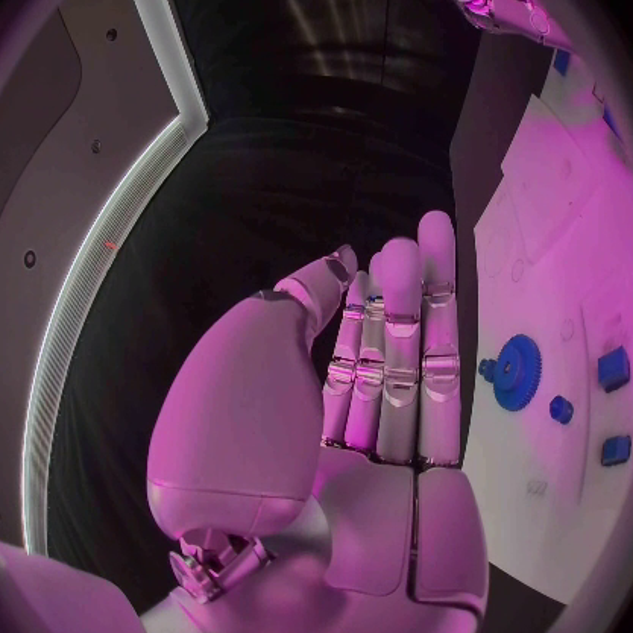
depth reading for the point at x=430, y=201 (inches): 34.3
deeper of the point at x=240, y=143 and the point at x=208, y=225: point at x=240, y=143
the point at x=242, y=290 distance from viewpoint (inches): 31.5
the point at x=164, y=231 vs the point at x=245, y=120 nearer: point at x=164, y=231
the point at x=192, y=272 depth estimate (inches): 34.3
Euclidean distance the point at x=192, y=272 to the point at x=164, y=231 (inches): 17.2
